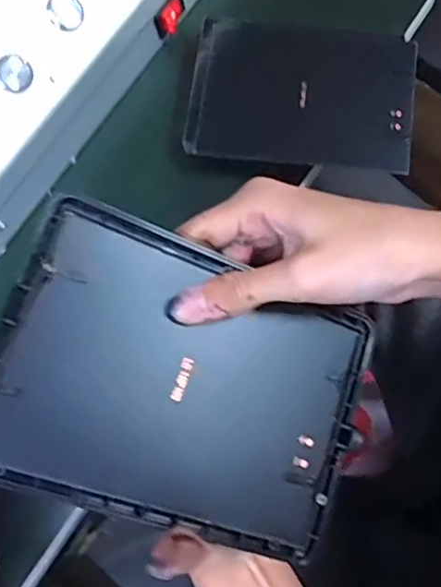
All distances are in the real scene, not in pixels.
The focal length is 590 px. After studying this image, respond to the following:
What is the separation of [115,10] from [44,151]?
0.11m

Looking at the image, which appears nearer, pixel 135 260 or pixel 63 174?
pixel 135 260

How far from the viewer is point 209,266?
0.27 meters

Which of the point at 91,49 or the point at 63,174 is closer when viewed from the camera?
the point at 91,49

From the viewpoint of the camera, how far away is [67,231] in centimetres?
25.2

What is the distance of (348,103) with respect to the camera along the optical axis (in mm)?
411

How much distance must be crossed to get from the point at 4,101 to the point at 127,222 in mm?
152

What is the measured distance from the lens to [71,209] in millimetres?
252

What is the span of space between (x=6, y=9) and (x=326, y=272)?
0.806 ft

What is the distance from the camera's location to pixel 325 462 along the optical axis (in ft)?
0.91

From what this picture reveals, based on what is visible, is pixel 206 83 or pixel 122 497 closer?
pixel 122 497

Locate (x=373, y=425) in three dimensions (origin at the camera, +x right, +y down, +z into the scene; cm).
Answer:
(15.6, 13.4, 59.7)

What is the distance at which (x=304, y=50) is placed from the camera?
16.56 inches

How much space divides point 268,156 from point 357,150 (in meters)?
0.06

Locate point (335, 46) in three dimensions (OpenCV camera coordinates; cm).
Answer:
(8.4, -18.2, 42.2)

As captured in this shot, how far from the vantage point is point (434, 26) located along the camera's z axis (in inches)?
36.68

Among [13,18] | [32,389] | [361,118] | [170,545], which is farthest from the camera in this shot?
[361,118]

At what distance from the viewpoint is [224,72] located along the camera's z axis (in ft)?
1.35

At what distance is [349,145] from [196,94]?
113mm

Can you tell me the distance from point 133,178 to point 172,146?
3.7 centimetres

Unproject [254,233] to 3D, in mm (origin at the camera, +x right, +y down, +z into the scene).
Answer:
(16, -28, 274)

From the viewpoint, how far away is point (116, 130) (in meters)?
0.44

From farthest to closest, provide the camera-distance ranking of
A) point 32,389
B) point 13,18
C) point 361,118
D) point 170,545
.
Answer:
1. point 361,118
2. point 13,18
3. point 32,389
4. point 170,545
